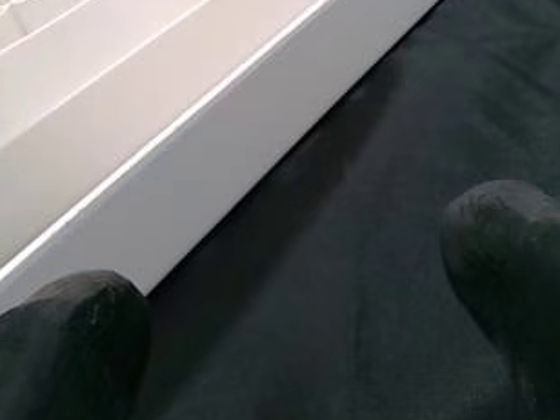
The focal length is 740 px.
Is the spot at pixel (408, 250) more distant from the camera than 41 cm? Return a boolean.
False
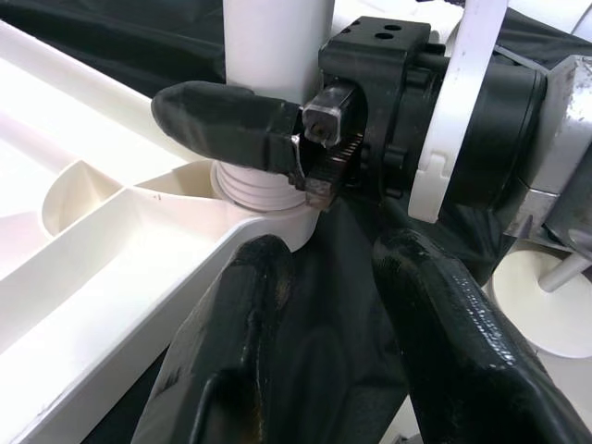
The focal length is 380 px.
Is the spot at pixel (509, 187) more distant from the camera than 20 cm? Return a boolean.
False
